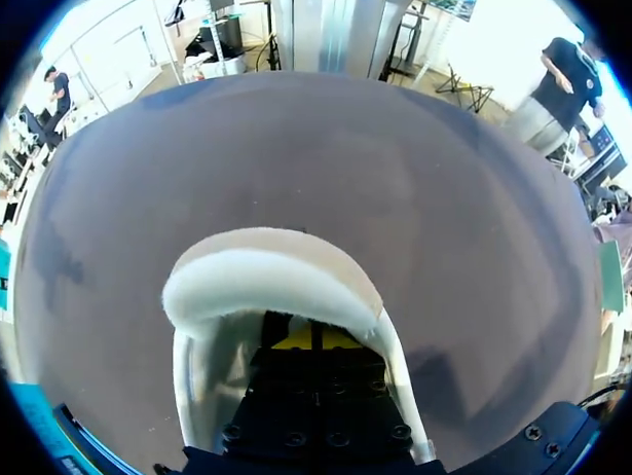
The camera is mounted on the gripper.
**What depth would a depth sensor at the camera report for point (485, 361) in cm?**
12.5

**Is point (166, 275) less than 6.6 cm from the camera?**
No.

**Work out how far point (454, 253) is from the camera's viewpoint. In cm, please.**
16.0

